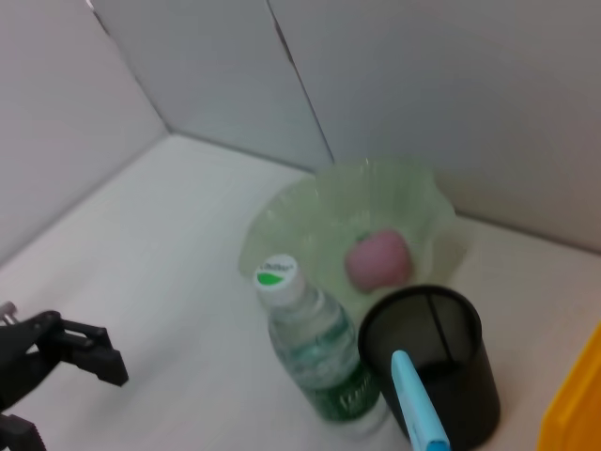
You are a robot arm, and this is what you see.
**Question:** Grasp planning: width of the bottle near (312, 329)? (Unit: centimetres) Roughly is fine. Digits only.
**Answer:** 6

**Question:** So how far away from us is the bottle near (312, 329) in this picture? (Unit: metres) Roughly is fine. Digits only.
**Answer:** 0.38

